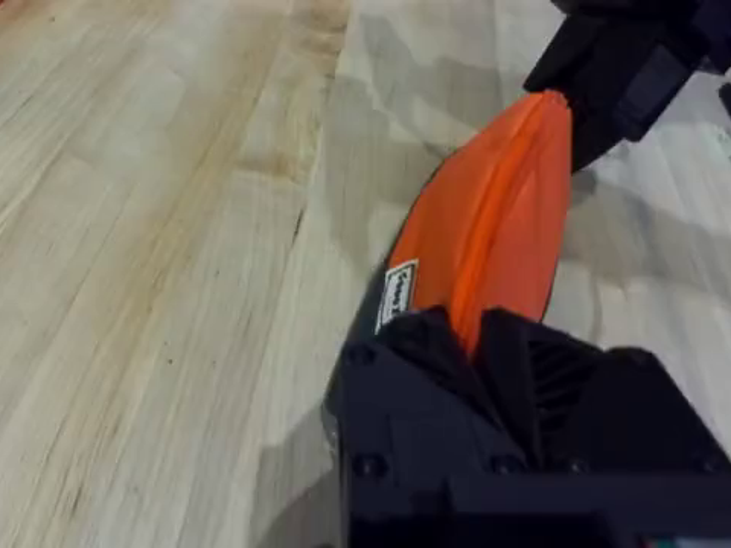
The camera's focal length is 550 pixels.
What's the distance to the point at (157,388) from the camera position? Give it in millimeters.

235 millimeters.

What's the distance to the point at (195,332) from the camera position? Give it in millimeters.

256 millimeters.

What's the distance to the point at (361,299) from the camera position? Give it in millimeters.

297 millimeters.

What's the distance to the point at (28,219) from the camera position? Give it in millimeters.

266 millimeters.

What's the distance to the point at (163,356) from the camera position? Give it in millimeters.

244 millimeters.

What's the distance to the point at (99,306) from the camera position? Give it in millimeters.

250 millimeters.

